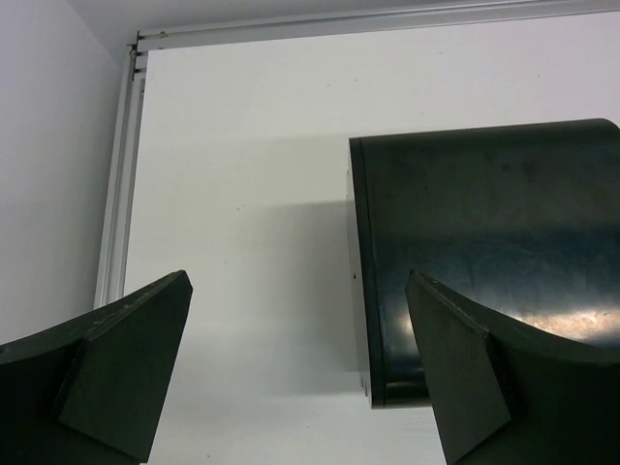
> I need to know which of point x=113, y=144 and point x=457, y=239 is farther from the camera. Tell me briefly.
Point x=113, y=144 is further.
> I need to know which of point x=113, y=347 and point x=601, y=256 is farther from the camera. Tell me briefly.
Point x=601, y=256 is further.
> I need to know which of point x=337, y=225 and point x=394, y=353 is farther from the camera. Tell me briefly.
Point x=337, y=225 is further.
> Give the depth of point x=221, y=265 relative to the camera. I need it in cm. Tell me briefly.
About 44.2 centimeters.
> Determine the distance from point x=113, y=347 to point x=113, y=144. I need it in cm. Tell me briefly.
roughly 53.7 centimeters
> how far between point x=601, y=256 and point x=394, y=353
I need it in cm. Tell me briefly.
Close to 14.4 centimeters.
